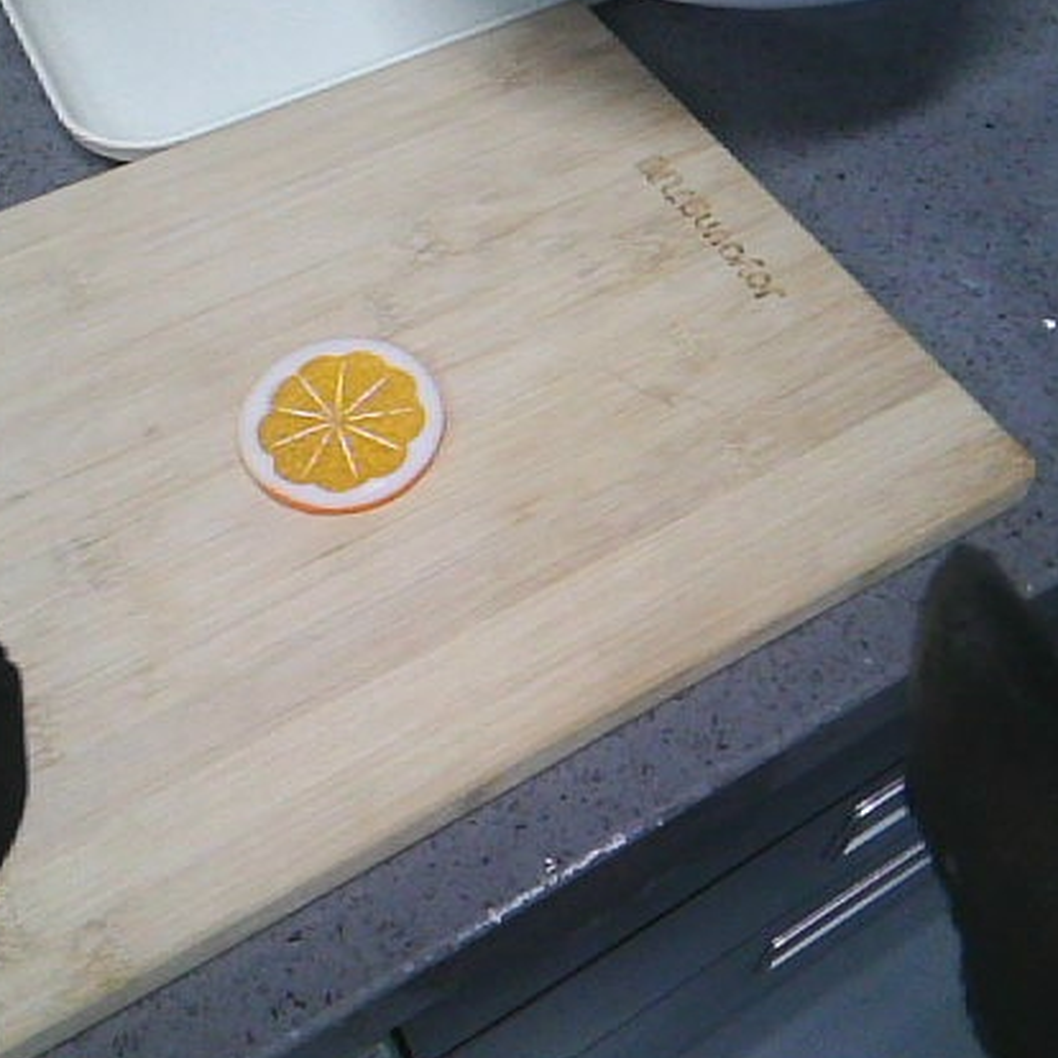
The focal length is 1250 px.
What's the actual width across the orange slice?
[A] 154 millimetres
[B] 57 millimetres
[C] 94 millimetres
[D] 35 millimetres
[B]
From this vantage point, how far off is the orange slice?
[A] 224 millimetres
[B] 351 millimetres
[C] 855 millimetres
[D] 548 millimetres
[B]
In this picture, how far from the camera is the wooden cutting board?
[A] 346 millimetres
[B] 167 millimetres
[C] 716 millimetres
[A]
